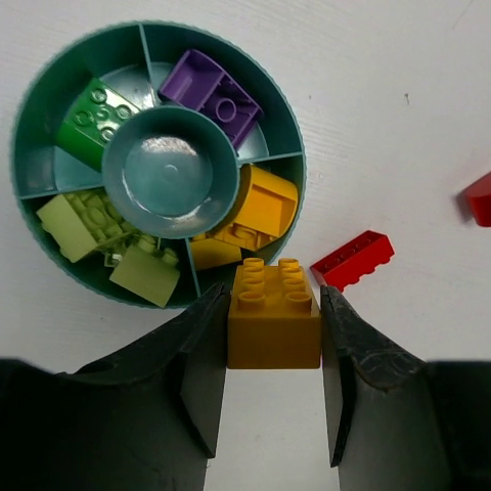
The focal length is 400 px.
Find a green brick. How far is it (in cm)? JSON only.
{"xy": [99, 109], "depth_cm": 23.6}
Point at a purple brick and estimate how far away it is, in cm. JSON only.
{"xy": [197, 84], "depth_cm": 22.9}
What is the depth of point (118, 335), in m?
0.31
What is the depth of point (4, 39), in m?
0.26
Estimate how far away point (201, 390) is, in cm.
9.6
